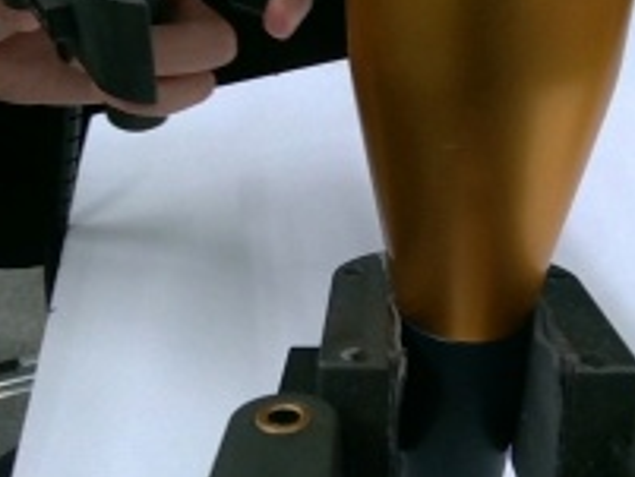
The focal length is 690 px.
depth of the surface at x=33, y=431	10.4 inches
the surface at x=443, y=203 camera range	2.6 inches
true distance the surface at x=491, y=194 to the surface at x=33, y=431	9.7 inches
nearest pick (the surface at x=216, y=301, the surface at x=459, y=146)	The surface at x=459, y=146
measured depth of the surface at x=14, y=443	43.6 inches
